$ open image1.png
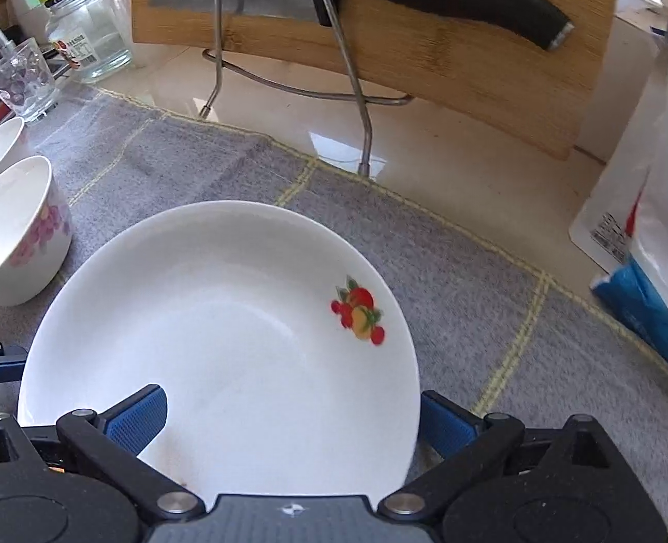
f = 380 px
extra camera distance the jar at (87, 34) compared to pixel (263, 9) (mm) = 126
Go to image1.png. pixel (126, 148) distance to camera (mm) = 266
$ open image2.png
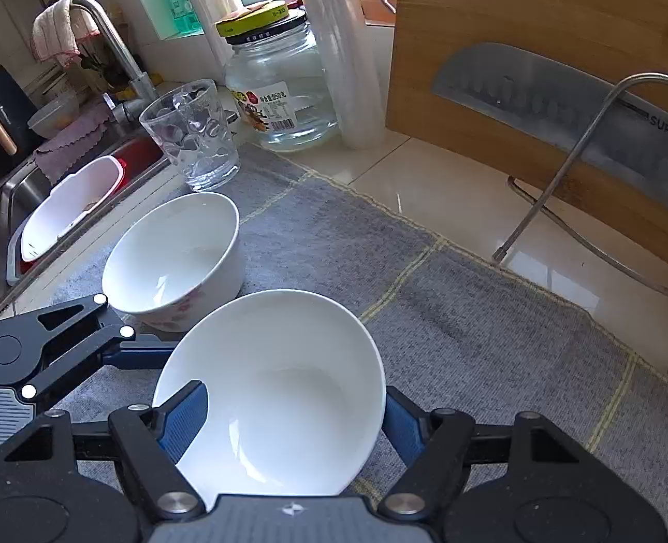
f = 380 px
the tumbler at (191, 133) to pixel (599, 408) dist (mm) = 376
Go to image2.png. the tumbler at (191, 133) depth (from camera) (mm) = 323
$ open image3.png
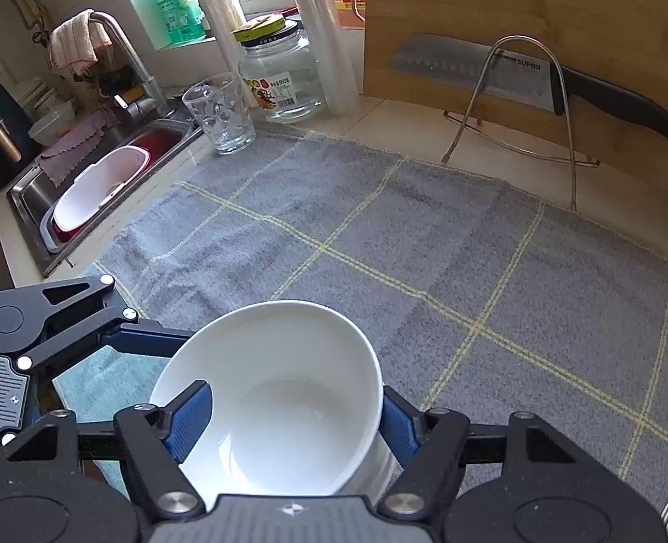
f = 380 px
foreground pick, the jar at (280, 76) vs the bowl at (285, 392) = bowl
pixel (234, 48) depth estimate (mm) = 509
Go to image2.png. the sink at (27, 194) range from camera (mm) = 719
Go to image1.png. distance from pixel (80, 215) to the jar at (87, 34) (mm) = 266
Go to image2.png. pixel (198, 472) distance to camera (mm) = 132
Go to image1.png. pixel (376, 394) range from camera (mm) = 133
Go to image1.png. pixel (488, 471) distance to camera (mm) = 65
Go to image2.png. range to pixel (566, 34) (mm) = 151
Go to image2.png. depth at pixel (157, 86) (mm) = 769
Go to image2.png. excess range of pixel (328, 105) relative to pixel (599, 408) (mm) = 197
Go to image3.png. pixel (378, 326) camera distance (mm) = 285
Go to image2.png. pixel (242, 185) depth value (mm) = 363
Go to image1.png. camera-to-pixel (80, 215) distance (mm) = 236
